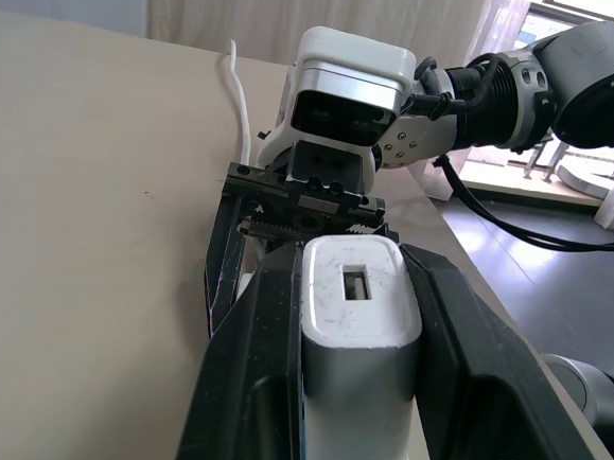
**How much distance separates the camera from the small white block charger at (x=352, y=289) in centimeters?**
8.6 centimeters

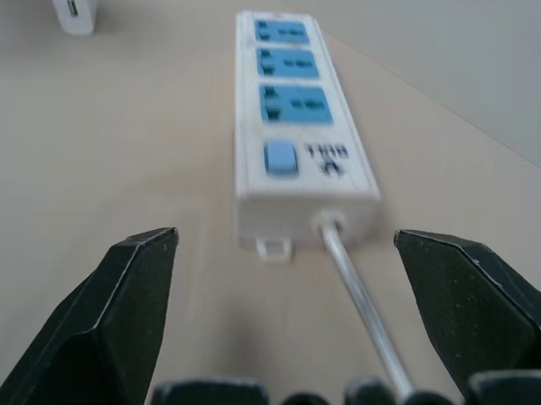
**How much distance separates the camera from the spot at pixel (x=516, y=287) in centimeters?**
6.7 centimeters

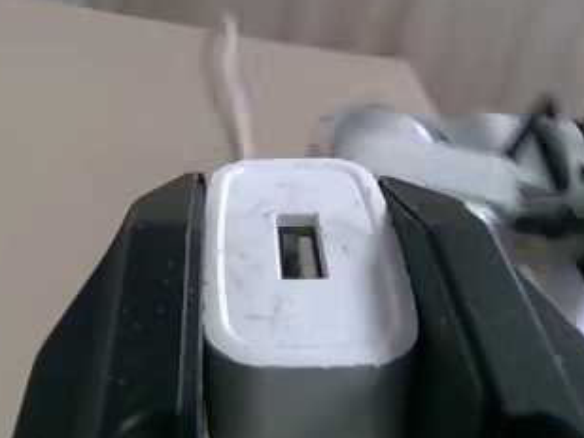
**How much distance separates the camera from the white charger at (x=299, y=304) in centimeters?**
7.8 centimeters

